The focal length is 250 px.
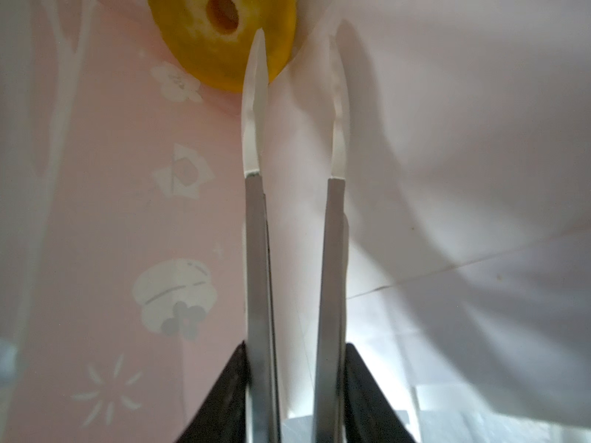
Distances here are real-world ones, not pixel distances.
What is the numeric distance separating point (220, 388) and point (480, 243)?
110 millimetres

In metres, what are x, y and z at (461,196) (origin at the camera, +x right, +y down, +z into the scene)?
(0.070, -0.010, 0.105)

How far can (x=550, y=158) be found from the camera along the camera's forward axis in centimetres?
8.8

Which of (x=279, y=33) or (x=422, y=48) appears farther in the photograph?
(x=279, y=33)

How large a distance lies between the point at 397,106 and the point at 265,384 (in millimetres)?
118

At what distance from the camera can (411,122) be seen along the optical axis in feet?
0.366

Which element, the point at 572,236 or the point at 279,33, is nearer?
the point at 572,236

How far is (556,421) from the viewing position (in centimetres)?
9.9

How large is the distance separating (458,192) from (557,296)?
4.8 cm

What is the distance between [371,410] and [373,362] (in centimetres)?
9.6

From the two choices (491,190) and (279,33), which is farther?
(279,33)

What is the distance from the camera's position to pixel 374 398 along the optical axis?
0.070 m

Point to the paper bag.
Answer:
(107,230)

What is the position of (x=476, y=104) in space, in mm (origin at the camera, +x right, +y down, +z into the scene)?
(71, -43, 98)

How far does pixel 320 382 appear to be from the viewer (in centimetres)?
8.5

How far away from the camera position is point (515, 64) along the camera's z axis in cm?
9.0

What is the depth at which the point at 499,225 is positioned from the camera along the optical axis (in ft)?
0.328

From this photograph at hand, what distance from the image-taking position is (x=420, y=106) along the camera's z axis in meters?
0.109
